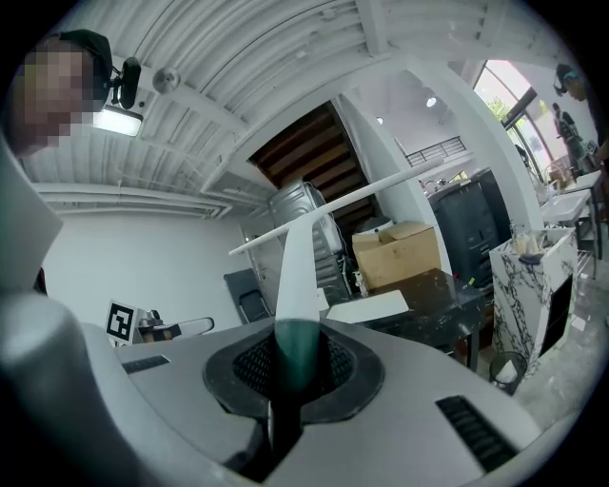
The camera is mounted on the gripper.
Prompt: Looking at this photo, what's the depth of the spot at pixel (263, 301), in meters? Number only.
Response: 2.465

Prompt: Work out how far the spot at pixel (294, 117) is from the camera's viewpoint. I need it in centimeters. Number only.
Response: 126.8

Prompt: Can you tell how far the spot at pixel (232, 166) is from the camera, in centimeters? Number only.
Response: 162.5

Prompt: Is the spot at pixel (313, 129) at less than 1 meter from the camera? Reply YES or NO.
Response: NO

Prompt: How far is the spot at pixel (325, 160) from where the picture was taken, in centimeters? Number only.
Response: 186.2

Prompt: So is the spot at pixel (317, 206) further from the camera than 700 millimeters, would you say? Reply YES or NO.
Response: YES

